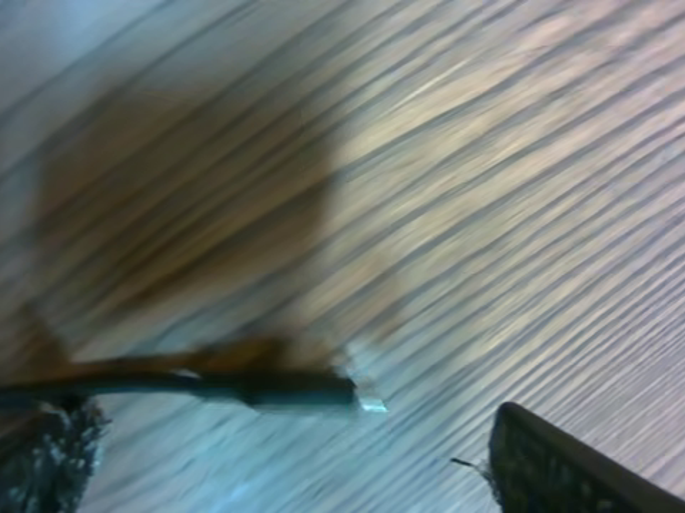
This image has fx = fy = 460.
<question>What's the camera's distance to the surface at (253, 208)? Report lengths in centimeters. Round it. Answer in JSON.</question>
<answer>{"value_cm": 9}</answer>
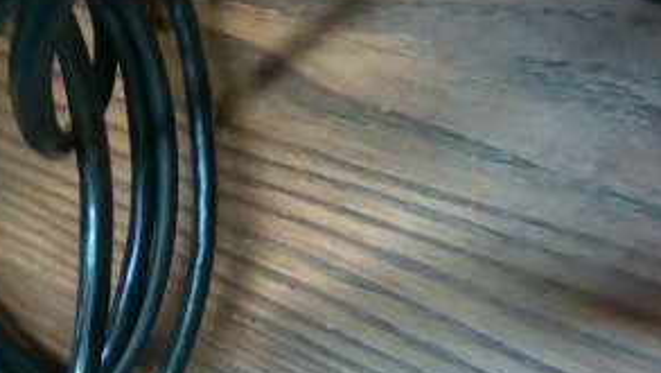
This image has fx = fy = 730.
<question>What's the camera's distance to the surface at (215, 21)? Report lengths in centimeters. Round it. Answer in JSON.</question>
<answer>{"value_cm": 15}</answer>
